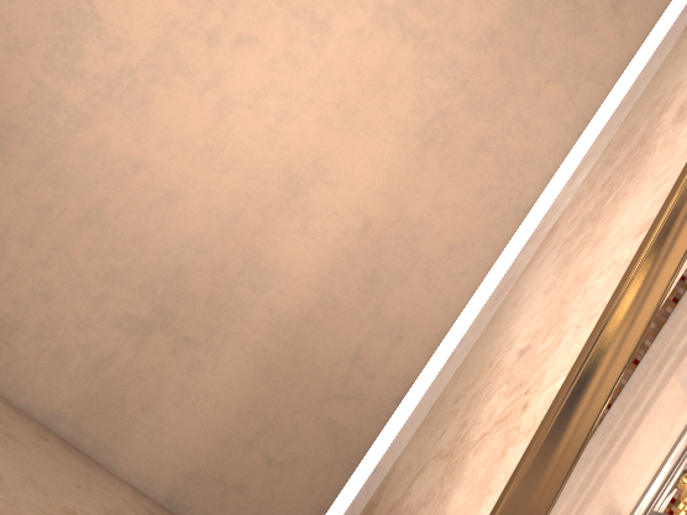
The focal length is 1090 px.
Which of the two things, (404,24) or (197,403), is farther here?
(404,24)

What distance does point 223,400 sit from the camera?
5836 mm

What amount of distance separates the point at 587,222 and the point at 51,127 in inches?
115

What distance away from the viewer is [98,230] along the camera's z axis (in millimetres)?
5889

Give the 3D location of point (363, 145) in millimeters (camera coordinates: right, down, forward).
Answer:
(115, -619, 6097)

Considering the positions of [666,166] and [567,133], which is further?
[567,133]

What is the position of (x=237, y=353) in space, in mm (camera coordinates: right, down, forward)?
(-570, 523, 5879)

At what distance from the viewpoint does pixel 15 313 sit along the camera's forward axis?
5790mm

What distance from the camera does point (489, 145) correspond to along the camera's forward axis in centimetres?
617

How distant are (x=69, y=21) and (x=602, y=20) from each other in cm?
298

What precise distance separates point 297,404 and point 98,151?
1734 mm

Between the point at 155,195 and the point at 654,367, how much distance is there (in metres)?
3.62

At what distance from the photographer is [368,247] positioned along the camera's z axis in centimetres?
603

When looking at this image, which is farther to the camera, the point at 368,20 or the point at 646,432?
the point at 368,20

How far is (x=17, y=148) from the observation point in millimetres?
5904

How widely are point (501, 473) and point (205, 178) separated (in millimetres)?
3042

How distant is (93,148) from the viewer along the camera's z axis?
5944 millimetres

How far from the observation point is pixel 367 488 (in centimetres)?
563

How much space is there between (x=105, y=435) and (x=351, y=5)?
2.72m

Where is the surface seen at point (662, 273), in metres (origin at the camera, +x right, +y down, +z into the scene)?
(0.80, 0.04, 2.70)

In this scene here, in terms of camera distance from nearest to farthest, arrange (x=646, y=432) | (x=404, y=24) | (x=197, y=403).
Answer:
(x=646, y=432) → (x=197, y=403) → (x=404, y=24)

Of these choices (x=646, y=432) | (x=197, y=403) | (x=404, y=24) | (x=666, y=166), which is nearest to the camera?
(x=646, y=432)

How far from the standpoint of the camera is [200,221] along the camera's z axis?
19.5ft
